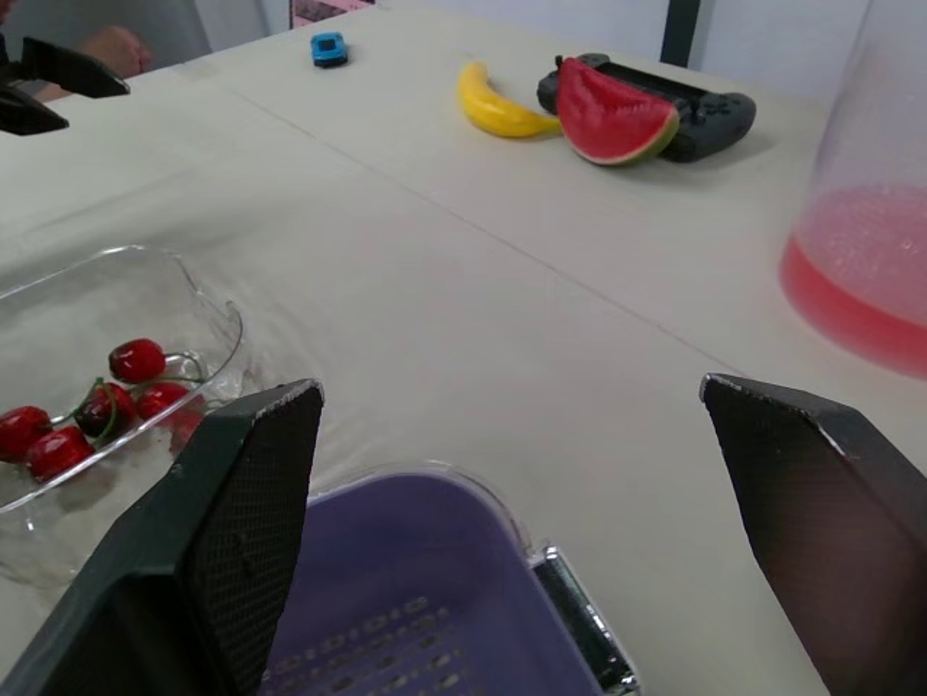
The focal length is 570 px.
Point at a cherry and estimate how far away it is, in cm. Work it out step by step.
Pixel: (23, 424)
Edges: (26, 406), (26, 451)
Size in the image = 451 - 406 = 45 px
Physical size ≈ 2.5 cm
Distance = focal length * physical size / size in the image = 570 * 2.5 / 45 = 31.7 cm
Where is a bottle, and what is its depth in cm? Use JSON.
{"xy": [855, 261], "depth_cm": 30.4}
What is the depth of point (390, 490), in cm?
19.0
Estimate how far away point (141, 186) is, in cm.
53.3
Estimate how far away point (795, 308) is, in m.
0.353
